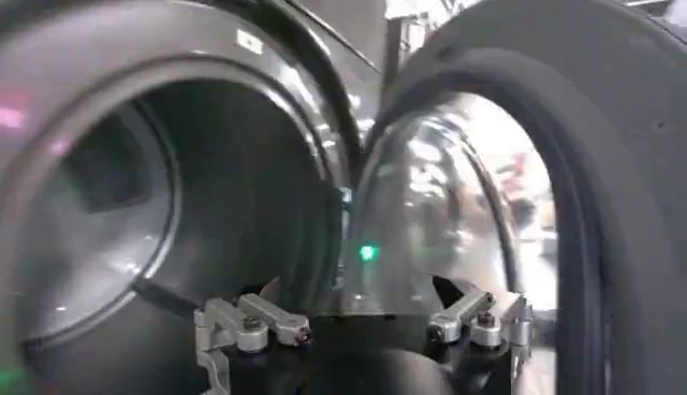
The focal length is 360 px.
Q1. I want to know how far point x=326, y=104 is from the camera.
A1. Maybe 53.5 centimeters.

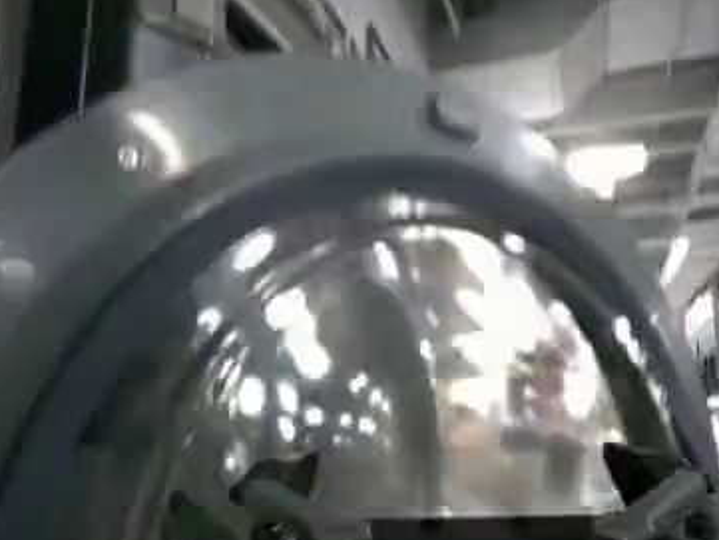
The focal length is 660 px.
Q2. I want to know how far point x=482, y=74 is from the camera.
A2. Maybe 533.6 centimeters.

